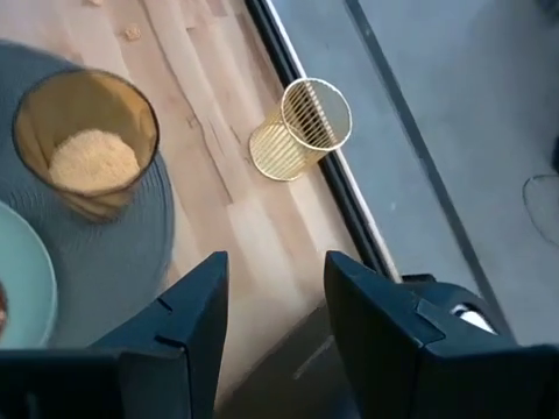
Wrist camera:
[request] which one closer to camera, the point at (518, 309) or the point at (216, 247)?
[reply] The point at (216, 247).
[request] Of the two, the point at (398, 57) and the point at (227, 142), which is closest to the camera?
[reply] The point at (227, 142).
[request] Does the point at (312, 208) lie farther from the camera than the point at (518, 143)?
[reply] No.
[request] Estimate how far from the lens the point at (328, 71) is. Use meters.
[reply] 1.73 m.
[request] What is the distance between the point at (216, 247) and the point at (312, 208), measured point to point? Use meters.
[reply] 0.13 m.
